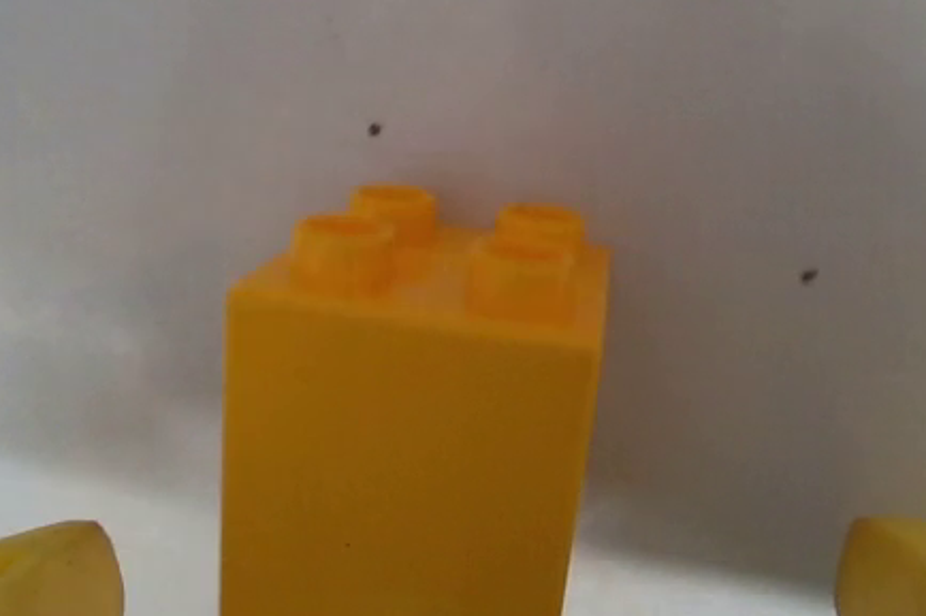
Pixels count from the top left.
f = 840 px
<question>Looking through the wrist camera, do I go up or down to face the yellow brick at (408, 478) head-on?</question>
<answer>Up.</answer>
<question>how far left-right is the yellow brick at (408, 478) relative to the hand
(in centimetres)</question>
<answer>0.6 centimeters to the left.</answer>
